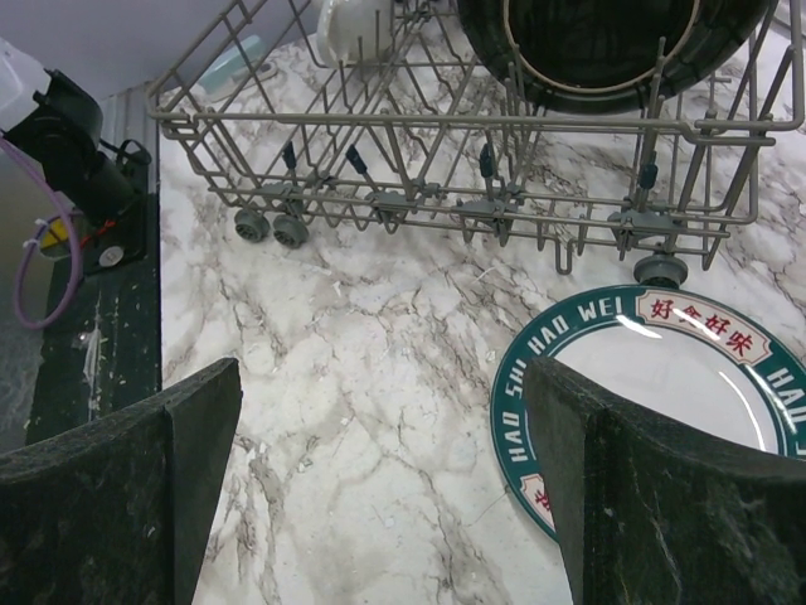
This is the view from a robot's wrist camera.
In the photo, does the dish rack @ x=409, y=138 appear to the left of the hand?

No

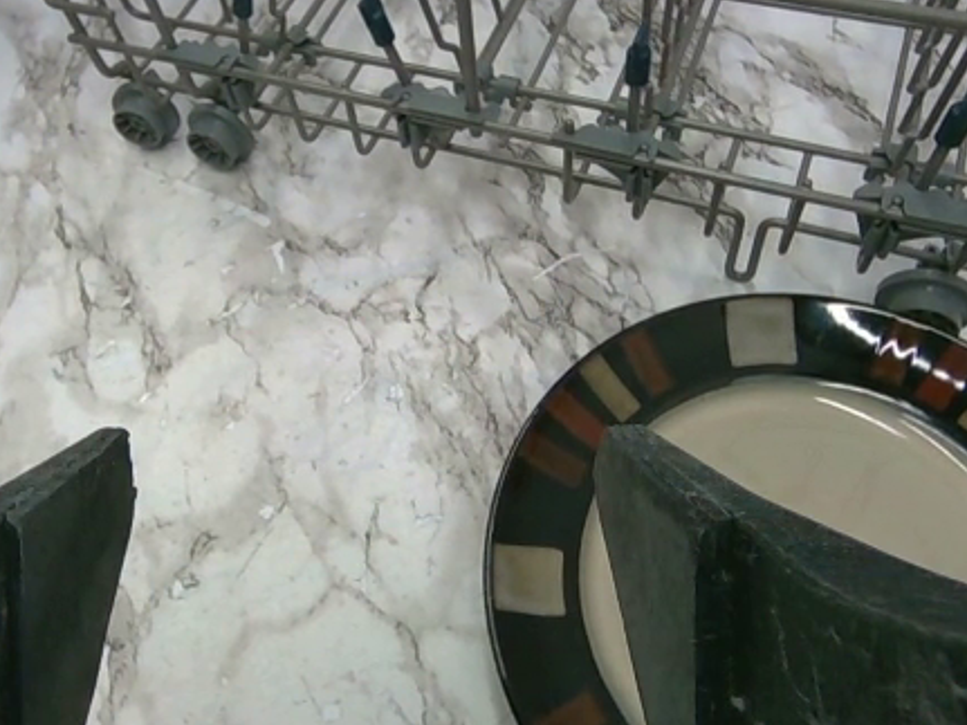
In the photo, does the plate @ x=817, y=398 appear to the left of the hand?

No

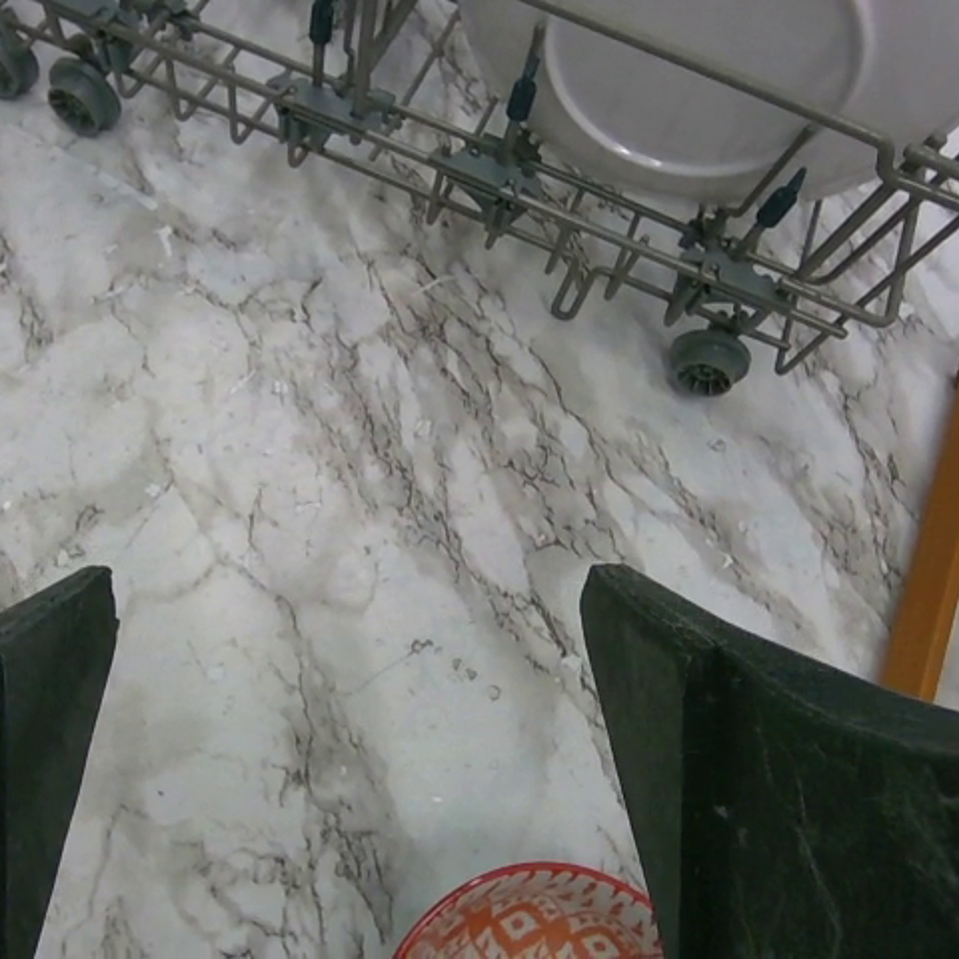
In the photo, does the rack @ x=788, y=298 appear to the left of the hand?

No

